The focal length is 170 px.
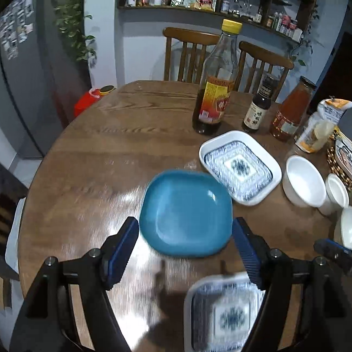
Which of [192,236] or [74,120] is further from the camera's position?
[74,120]

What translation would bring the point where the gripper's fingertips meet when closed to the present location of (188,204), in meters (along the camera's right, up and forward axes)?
(0.010, -0.008, 0.122)

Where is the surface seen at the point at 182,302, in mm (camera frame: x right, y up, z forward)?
(5, -168, 175)

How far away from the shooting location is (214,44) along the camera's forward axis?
2.613 feet

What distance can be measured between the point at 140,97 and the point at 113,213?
13.20 inches

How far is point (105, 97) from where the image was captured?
1.406 feet

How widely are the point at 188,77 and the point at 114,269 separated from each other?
1.231 metres

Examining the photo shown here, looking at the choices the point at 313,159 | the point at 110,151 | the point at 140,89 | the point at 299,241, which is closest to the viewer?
the point at 299,241

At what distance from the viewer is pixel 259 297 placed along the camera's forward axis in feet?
0.544

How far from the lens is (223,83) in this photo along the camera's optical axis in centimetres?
24.0

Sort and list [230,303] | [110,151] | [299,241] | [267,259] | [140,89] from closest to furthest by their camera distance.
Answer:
1. [267,259]
2. [230,303]
3. [299,241]
4. [110,151]
5. [140,89]

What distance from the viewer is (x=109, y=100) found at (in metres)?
0.420

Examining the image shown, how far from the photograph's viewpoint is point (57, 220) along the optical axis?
0.726ft

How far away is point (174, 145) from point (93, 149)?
170 mm

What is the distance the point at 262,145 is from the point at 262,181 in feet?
0.362

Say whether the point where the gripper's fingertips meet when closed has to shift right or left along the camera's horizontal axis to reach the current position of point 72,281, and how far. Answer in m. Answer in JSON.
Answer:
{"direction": "left", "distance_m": 0.064}

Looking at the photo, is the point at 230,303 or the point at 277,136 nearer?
the point at 230,303

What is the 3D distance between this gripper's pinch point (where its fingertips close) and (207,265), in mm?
123

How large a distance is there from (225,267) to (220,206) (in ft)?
0.305

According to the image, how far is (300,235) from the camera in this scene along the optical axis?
23.0 cm

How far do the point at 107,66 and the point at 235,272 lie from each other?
1353mm

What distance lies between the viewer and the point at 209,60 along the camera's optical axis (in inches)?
8.42

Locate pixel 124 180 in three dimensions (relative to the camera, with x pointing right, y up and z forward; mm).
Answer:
(-89, -8, 275)

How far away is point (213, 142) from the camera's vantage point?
0.320 meters

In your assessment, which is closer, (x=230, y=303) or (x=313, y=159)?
(x=230, y=303)

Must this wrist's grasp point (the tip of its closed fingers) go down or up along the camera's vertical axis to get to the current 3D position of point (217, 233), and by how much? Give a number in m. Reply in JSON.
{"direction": "down", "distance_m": 0.045}

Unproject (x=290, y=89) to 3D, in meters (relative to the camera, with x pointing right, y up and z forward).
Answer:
(1.048, 0.811, 1.110)
